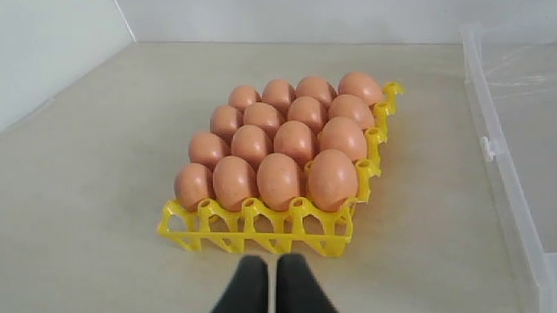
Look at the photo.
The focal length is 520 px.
The brown egg located at (x=332, y=179) is approximately 1.8 inches in width.
A straight line from the brown egg located at (x=332, y=179) to the yellow tray located at (x=323, y=231) would be 2.1 inches long.
